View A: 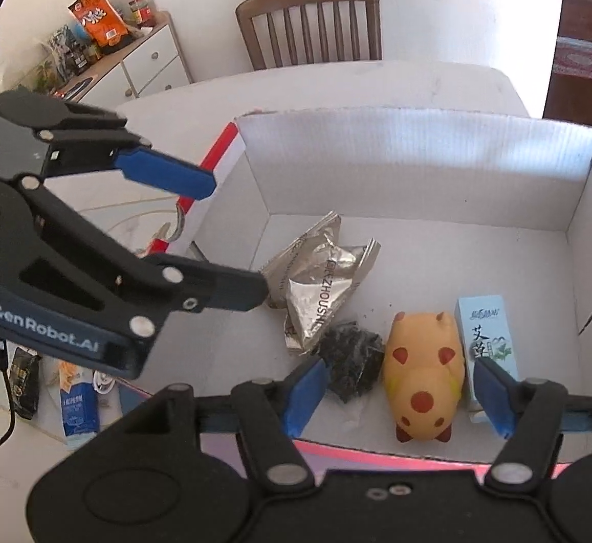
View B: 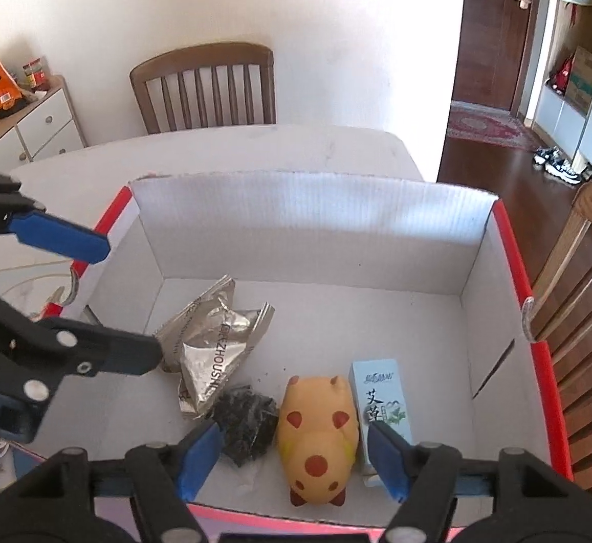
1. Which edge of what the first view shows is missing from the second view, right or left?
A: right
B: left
B
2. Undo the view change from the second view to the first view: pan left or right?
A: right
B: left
A
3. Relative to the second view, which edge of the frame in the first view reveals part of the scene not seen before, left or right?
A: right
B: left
B
